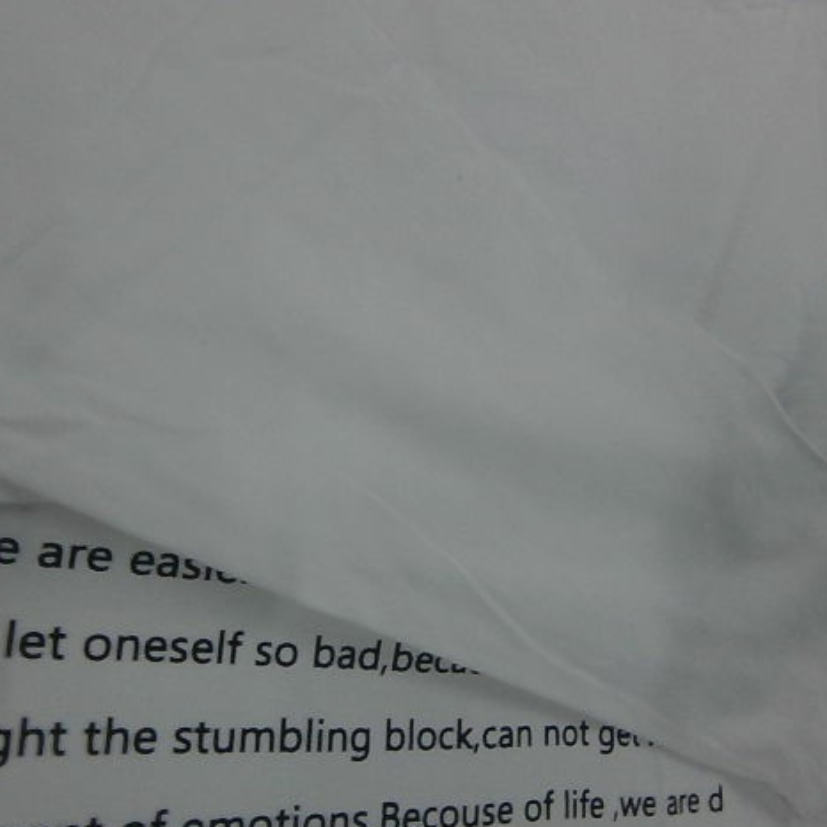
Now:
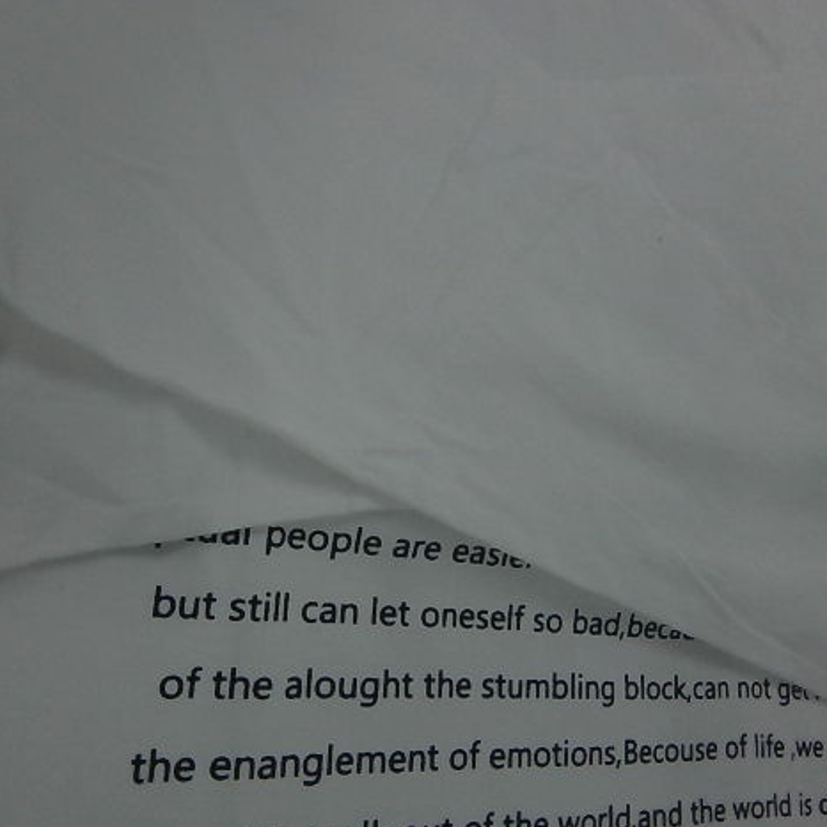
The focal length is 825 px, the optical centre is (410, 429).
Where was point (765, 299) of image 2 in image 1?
[601, 261]
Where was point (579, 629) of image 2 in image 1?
[322, 661]
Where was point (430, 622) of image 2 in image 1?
[97, 653]
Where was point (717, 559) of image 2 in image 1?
[520, 573]
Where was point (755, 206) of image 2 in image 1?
[594, 154]
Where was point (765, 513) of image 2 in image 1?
[587, 517]
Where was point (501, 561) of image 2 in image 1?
[204, 574]
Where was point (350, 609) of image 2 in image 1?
out of view
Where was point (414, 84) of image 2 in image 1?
out of view
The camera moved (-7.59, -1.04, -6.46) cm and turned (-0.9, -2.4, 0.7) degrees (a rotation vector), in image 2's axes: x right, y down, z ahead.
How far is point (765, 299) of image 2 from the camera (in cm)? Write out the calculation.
In image 1: (601, 261)
Lens distortion: small
Without the rotation = (601, 261) rotated by (0.9, 2.4, -0.7) degrees = (636, 243)
Disparity in x = 636 − 765 = -129 px
Pixels from centre = 636 − 410 = 226 px
Depth = (focal length × move right − pixels from centre × move ahead) / disparity = (825 × (-7.59) − 226 × (-6.46)) / (-129) = (-6261.75 − (-1459.96)) / (-129) = -4801.79 / (-129) = 37.2 cm
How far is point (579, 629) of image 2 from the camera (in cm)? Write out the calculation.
In image 1: (322, 661)
Lens distortion: small
Without the rotation = (322, 661) rotated by (0.9, 2.4, -0.7) degrees = (360, 647)
Disparity in x = 360 − 579 = -219 px
Pixels from centre = 360 − 410 = -50 px
Depth = (focal length × move right − pixels from centre × move ahead) / disparity = (825 × (-7.59) − (-50) × (-6.46)) / (-219) = (-6261.75 − 323) / (-219) = -6584.75 / (-219) = 30.1 cm
